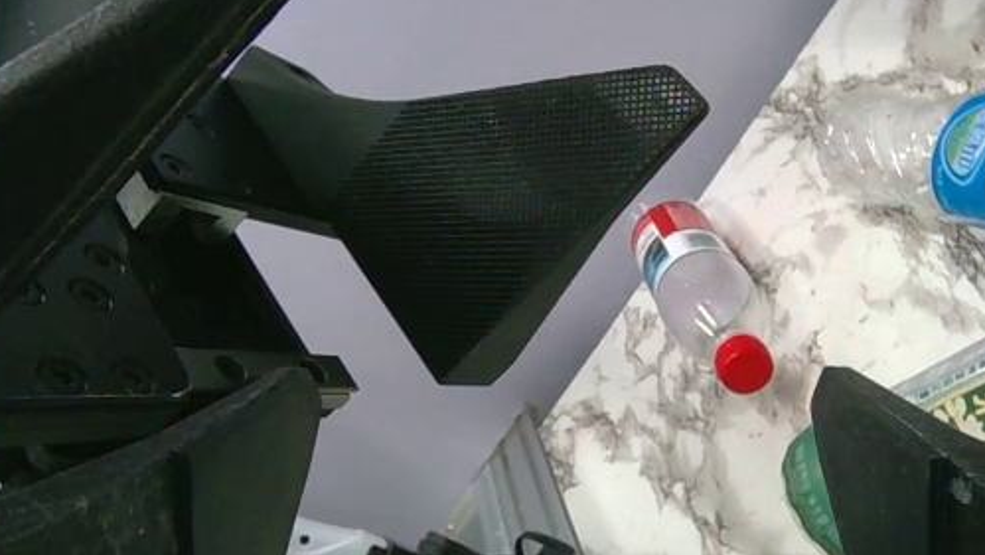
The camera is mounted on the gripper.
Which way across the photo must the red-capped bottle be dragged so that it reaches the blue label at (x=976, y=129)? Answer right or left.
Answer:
right
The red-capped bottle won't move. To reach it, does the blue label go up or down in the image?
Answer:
down
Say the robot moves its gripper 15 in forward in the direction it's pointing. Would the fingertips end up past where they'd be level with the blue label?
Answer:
yes
